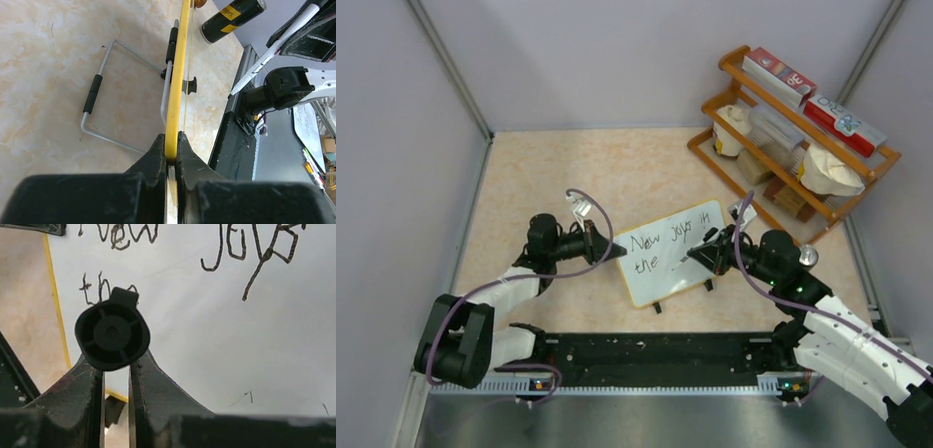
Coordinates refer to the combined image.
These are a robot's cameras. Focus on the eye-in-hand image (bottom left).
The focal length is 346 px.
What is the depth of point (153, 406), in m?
0.081
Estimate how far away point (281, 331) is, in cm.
22.0
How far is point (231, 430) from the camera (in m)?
0.034
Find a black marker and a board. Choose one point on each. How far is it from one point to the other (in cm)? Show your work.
Black marker: at (112, 334), depth: about 9.0 cm
Board: at (270, 312), depth: about 22.0 cm
Difference across the image: about 9.5 cm
Depth difference = 22.0 - 9.0 = 13.0 cm
Total distance = sqrt(difference across the image^2 + depth difference^2) = sqrt(9.5^2 + 13.0^2) = 16.1 cm
